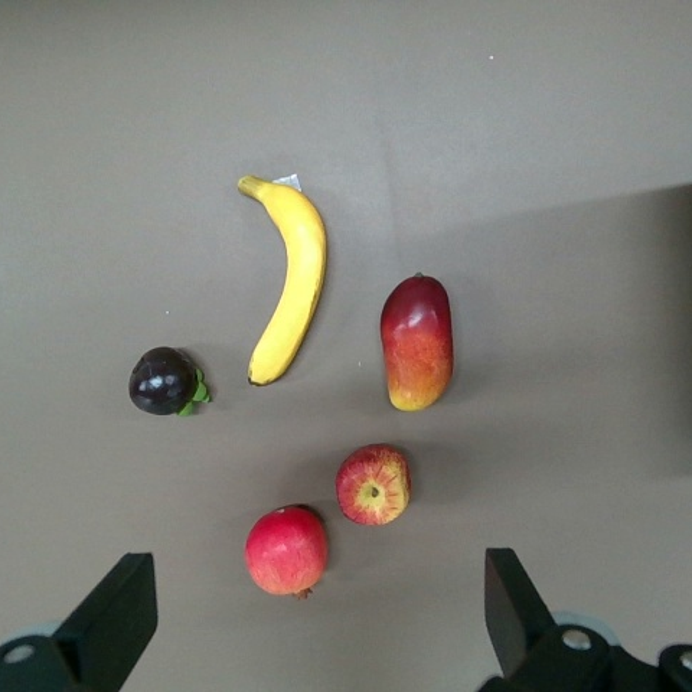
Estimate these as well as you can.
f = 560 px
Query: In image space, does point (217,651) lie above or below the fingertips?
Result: below
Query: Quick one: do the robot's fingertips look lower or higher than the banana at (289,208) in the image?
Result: lower
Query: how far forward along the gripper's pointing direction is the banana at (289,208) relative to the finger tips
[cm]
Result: roughly 34.0 centimeters
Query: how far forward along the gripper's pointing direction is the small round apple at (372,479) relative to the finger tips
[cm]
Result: roughly 32.3 centimeters
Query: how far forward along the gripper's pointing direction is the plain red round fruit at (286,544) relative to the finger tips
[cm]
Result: roughly 32.9 centimeters
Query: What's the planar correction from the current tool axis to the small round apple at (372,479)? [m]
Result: 0.022 meters right, then 0.078 meters down
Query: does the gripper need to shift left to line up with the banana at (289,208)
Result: yes
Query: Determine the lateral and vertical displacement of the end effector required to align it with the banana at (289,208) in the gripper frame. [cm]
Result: 5.2 centimeters left, then 15.9 centimeters up
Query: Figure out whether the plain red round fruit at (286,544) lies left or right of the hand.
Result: left
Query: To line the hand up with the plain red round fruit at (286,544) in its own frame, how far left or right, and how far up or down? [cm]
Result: 5.6 centimeters left, then 14.1 centimeters down
